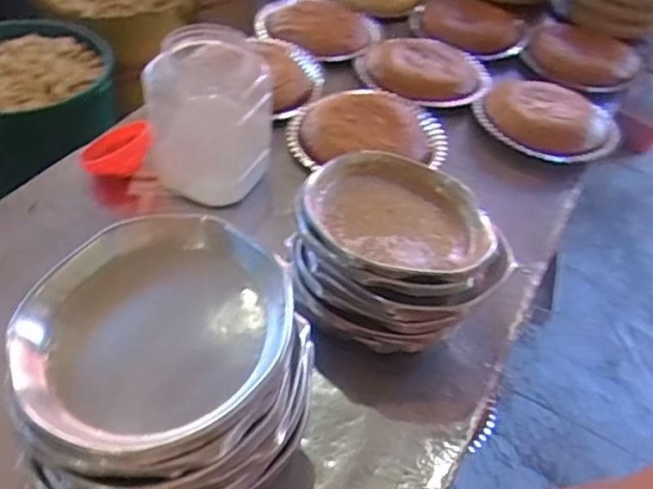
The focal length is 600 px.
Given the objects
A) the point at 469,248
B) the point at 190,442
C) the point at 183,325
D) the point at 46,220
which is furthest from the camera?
the point at 46,220

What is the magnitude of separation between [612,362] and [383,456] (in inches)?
53.50

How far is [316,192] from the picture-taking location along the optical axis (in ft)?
2.028

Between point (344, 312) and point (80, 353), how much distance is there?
244mm

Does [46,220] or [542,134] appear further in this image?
[542,134]

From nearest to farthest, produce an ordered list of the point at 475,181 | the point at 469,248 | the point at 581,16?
1. the point at 469,248
2. the point at 475,181
3. the point at 581,16

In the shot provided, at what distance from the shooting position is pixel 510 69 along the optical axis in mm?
1034

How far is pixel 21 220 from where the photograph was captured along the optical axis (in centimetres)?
70.4

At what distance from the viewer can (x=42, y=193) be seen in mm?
732

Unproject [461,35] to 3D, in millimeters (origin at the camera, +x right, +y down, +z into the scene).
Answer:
(257, -398, 1137)

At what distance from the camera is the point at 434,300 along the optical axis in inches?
22.39

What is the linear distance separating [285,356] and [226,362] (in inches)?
2.02

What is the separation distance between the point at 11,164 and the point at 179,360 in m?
1.221

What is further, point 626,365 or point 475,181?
point 626,365

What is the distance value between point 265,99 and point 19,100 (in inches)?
37.30

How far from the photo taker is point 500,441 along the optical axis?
58.89 inches

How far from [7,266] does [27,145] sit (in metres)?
0.917

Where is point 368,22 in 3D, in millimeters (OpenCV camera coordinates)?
(77, -411, 1104)

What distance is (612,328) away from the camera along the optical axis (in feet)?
5.814

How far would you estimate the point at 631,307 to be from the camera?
1847 millimetres

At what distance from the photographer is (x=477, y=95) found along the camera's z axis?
0.943 metres

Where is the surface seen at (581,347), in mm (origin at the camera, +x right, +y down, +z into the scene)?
(722, 291, 1686)

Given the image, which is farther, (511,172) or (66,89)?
(66,89)
